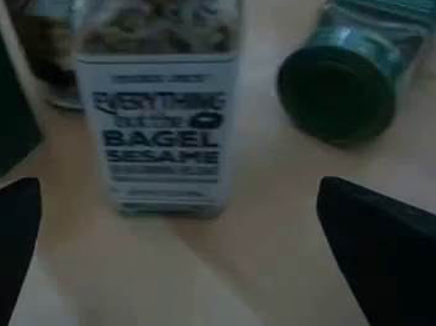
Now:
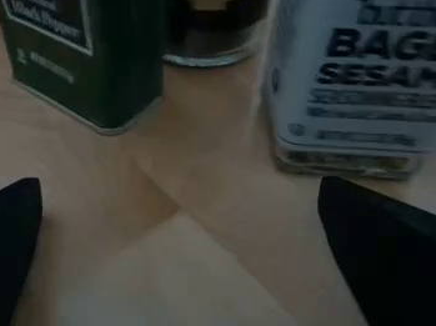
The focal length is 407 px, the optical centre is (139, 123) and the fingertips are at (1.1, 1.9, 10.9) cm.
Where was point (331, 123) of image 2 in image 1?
[134, 185]
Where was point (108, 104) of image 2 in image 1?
out of view
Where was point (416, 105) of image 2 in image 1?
[191, 173]
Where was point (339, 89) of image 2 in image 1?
[128, 164]
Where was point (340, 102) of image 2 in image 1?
[133, 172]
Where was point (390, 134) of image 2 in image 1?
[182, 191]
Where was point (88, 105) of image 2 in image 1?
out of view
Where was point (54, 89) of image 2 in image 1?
out of view
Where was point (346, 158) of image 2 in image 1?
[161, 205]
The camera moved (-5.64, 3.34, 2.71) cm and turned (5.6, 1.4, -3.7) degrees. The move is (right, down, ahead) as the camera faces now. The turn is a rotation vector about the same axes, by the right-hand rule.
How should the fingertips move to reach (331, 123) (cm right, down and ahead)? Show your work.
In image 1: (134, 185)
Lens distortion: small
With the camera's turn undone = (134, 185) rotated by (-5.6, -1.4, 3.7) degrees = (118, 226)
Shift in x = 118 - 331 = -213 px
Pixels from centre = 118 - 139 = -21 px
Depth = (focal length × move right - pixels from centre × move ahead) / shift = (407 × (-5.64) - (-21) × 2.71) / (-213) = (-2295.48 - (-56.91)) / (-213) = -2238.57 / (-213) = 10.5 cm
Right of the camera = (x - centre x) × depth / focal length = (331 - 139) × 10.5 / 407 = 5.0 cm
Down from the camera = (y - centre y) × depth / focal length = (123 - 123) × 10.5 / 407 = 0.0 cm
From the fingertips = (right, down, depth) - fingertips = (5.0, 0.0, 10.5) - (1.1, 1.9, 10.9) = (3.9, -1.9, -0.4) cm
Between the fingers? no
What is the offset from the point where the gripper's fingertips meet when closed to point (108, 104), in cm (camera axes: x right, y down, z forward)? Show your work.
In image 1: out of view, so can't triangulate
Depth ≈ 13.0 cm
Right of the camera = (x - centre x) × depth / focal length = (108 - 139) × 13.0 / 407 = -1.0 cm
Down from the camera = (y - centre y) × depth / focal length = (104 - 123) × 13.0 / 407 = -0.6 cm
From the fingertips = (right, down, depth) - fingertips = (-1.0, -0.6, 13.0) - (1.1, 1.9, 10.9) = (-2.1, -2.5, 2.1) cm
Between the fingers? no
